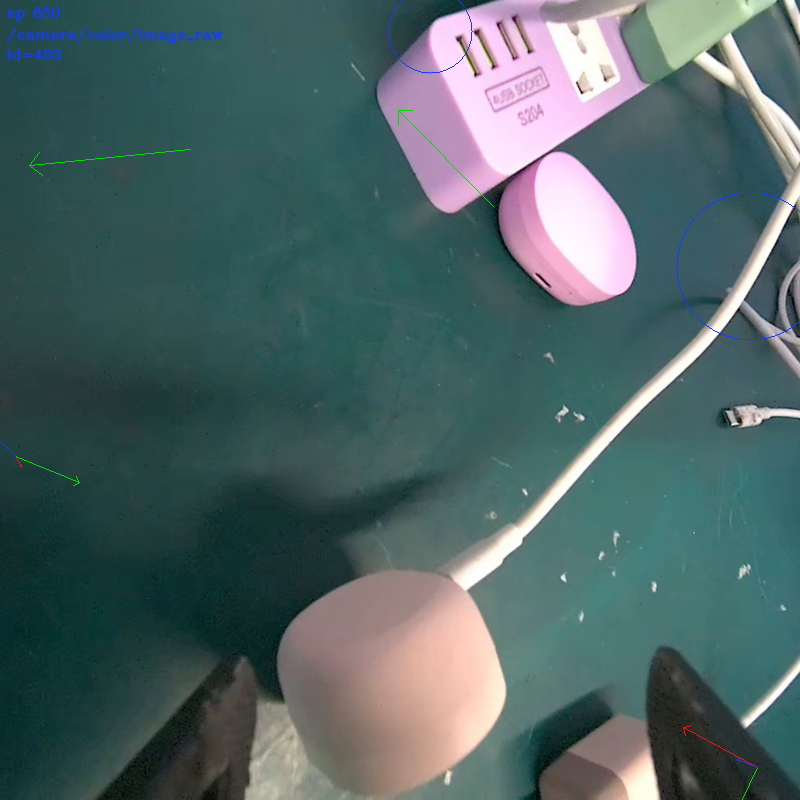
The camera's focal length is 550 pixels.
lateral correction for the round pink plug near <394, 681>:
Left
